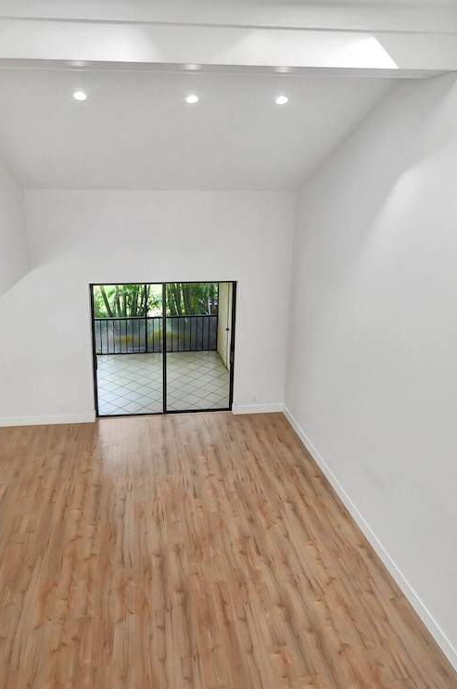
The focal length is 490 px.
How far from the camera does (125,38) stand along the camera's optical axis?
2.71 m

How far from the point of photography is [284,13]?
109 inches

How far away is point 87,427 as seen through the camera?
6242mm

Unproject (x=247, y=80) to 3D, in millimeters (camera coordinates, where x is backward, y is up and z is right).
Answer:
(-3599, 1924, 139)

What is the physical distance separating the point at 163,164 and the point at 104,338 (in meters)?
3.01

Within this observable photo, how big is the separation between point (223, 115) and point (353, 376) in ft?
8.31

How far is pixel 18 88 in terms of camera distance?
3477 millimetres

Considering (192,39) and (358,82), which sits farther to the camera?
(358,82)

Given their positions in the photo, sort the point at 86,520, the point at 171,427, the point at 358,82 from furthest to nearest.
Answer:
1. the point at 171,427
2. the point at 86,520
3. the point at 358,82

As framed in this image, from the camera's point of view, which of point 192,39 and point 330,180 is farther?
point 330,180

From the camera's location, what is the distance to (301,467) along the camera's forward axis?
17.8ft

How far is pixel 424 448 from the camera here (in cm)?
346

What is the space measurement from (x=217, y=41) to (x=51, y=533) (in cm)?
394

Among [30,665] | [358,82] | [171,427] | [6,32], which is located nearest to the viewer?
[6,32]

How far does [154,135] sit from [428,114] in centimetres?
225

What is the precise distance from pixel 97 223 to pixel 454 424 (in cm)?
441

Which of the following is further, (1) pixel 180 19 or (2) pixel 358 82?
(2) pixel 358 82

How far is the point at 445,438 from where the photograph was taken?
3.22 meters

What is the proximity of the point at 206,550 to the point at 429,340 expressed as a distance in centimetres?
243

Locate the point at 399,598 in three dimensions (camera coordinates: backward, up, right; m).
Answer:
(-3.67, -1.85, 1.25)

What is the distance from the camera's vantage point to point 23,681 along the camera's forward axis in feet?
9.66

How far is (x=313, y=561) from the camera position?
4036 millimetres

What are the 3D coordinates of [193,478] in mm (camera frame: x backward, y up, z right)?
(-5145, -1398, -371)
